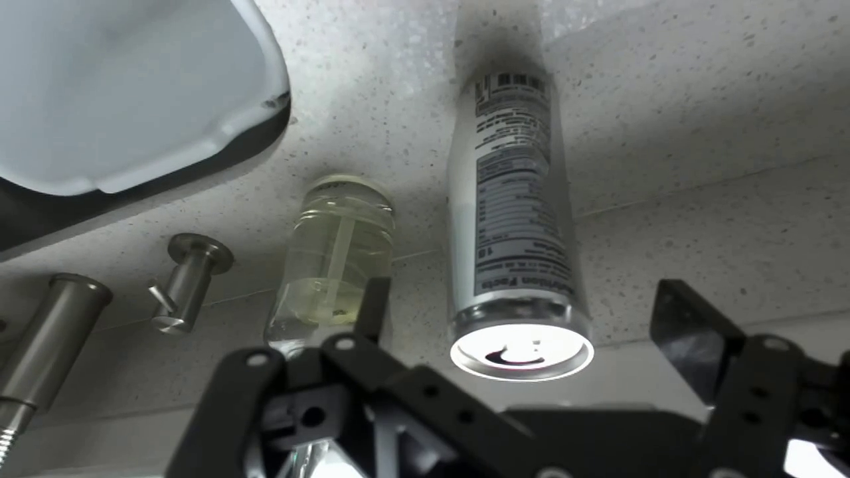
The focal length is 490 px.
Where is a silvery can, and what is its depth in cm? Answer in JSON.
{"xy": [514, 218], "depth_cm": 19.7}
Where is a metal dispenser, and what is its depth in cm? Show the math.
Location: (192, 282)
Endpoints: (154, 326), (210, 237)
Size in pixels = sqrt((210 - 154)^2 + (326 - 237)^2) = 105 px
Physical size: about 8.0 cm
Depth = focal length * physical size / size in pixels = 490 * 8.0 / 105 = 37.3 cm
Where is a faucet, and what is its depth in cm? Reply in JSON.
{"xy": [57, 331], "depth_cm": 43.8}
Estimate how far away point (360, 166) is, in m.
0.331
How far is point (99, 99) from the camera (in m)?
0.443
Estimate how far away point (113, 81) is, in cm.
45.1
